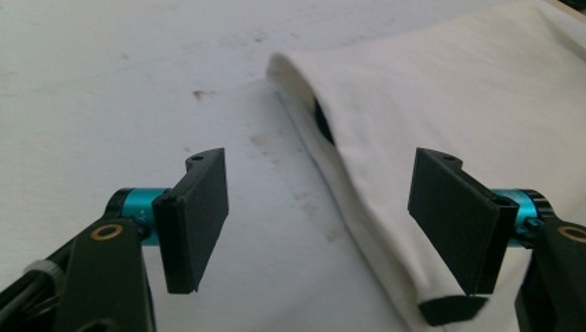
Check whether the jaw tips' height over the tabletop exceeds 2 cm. Yes
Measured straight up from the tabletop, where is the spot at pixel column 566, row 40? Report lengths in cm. 1.5 cm
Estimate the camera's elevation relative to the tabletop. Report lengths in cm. 13.8 cm
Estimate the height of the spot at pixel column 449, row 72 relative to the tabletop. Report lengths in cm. 0.0 cm
